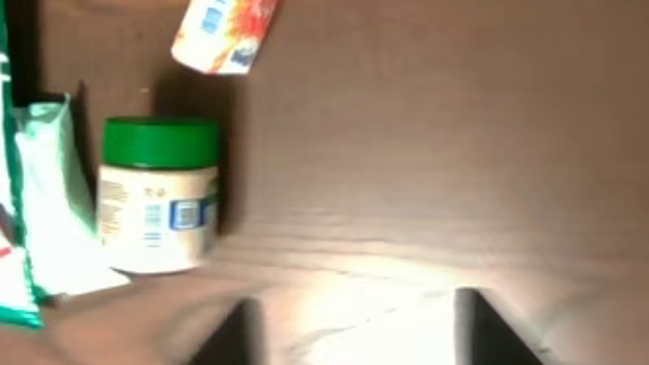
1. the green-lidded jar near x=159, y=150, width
64 mm
